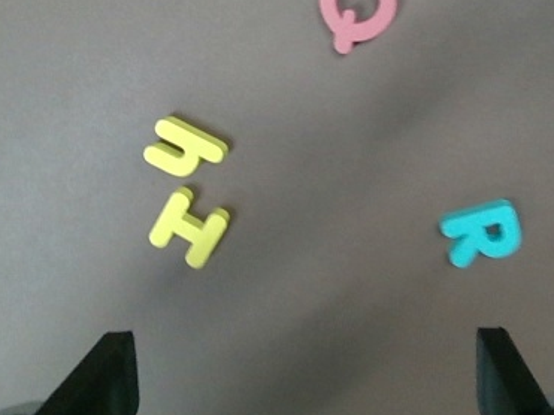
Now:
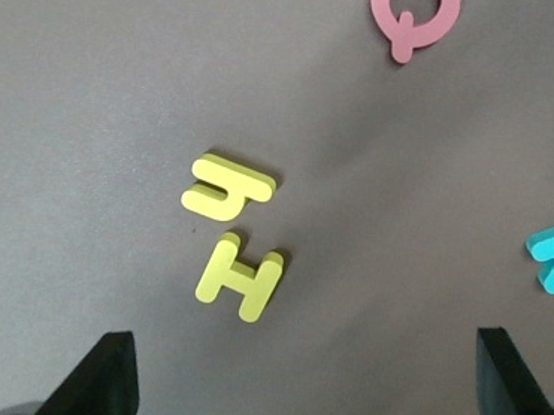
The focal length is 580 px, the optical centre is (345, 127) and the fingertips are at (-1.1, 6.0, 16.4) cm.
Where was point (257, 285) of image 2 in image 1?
[204, 236]
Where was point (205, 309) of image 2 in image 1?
[157, 253]
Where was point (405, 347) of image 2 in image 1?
[330, 303]
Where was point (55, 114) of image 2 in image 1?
[41, 69]
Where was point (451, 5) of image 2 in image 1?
[388, 8]
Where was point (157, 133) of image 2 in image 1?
[128, 94]
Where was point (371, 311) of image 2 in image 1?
[303, 269]
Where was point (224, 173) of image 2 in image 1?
[183, 135]
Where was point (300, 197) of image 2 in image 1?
[248, 162]
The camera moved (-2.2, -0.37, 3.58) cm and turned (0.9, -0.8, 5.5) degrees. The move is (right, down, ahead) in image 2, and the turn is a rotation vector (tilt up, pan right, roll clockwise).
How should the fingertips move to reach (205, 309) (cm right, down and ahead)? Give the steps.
In image 1: (157, 253)
Lens distortion: small
Corrected for the turn = (157, 253) rotated by (-0.9, 0.8, -5.5) degrees = (179, 279)
Parallax in y = 279 − 309 = -30 px
Pixels from centre = 279 − 127 = 152 px
Depth = (focal length × move down − pixels from centre × move ahead) ÷ parallax = (580 × (-0.37) − 152 × 3.58) ÷ (-30) = (-214.6 − 544.16) ÷ (-30) = -758.76 ÷ (-30) = 25.3 cm
Right of the camera = (x − centre x) × depth ÷ focal length = (205 − 345) × 25.3 ÷ 580 = -6.1 cm
Down from the camera = (y − centre y) × depth ÷ focal length = (309 − 127) × 25.3 ÷ 580 = 7.9 cm
Offset = (right, down, depth) − fingertips = (-6.1, 7.9, 25.3) − (-1.1, 6.0, 16.4) = (-5.0, 1.9, 8.9) cm
Between the fingers? no
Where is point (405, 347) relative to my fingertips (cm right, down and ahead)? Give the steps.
In image 1: (330, 303)
Lens distortion: small
Corrected for the turn = (330, 303) rotated by (-0.9, 0.8, -5.5) degrees = (355, 313)
Parallax in x = 355 − 405 = -50 px
Pixels from centre = 355 − 345 = 10 px
Depth = (focal length × move right − pixels from centre × move ahead) ÷ parallax = (580 × (-2.2) − 10 × 3.58) ÷ (-50) = (-1276 − 35.8) ÷ (-50) = -1311.8 ÷ (-50) = 26.2 cm
Right of the camera = (x − centre x) × depth ÷ focal length = (405 − 345) × 26.2 ÷ 580 = 2.7 cm
Down from the camera = (y − centre y) × depth ÷ focal length = (347 − 127) × 26.2 ÷ 580 = 9.9 cm
Offset = (right, down, depth) − fingertips = (2.7, 9.9, 26.2) − (-1.1, 6.0, 16.4) = (3.8, 3.9, 9.8) cm
Between the fingers? no
